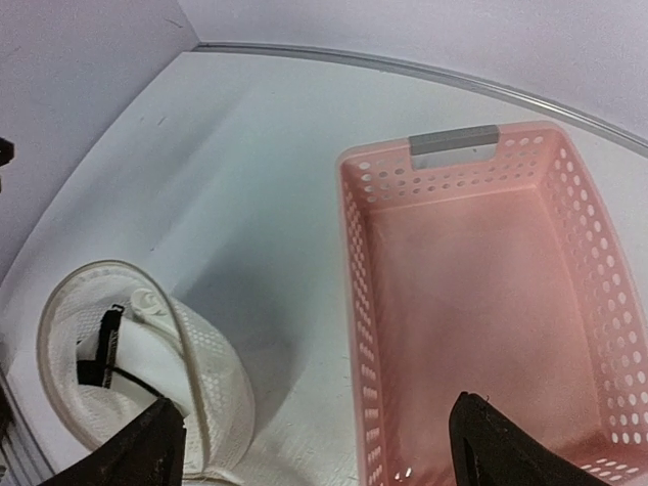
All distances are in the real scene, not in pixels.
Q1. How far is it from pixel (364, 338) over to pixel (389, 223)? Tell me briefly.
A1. About 13.3 centimetres apart.

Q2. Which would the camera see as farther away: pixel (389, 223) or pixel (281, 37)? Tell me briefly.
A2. Pixel (281, 37) sits farther back.

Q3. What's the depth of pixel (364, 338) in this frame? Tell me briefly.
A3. It's about 24.2 centimetres away.

